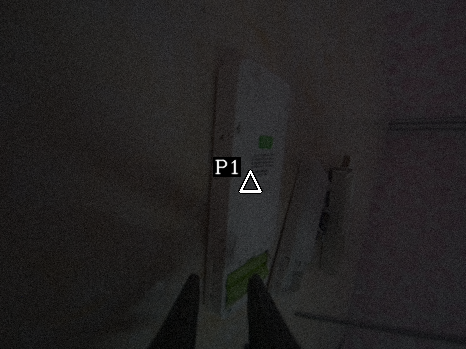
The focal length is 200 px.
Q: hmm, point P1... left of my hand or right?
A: Right
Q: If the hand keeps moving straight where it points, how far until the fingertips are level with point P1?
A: Around 1.4 inches
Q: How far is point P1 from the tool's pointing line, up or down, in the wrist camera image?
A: 1.4 inches up
